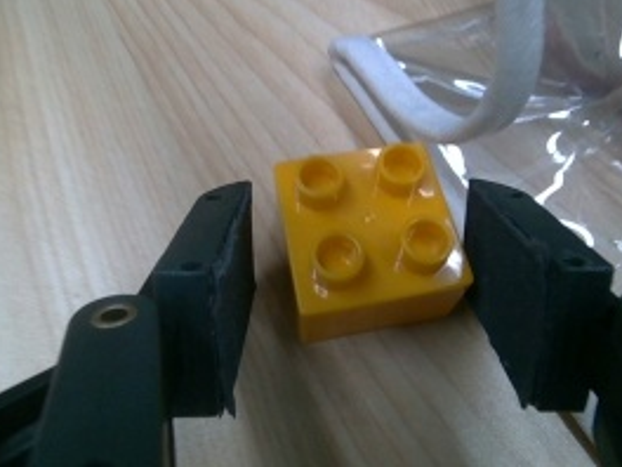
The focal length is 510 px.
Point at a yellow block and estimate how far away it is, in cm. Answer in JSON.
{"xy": [378, 262], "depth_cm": 9.1}
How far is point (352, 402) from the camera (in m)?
0.096
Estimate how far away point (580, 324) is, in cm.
6.8
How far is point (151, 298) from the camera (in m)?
0.067
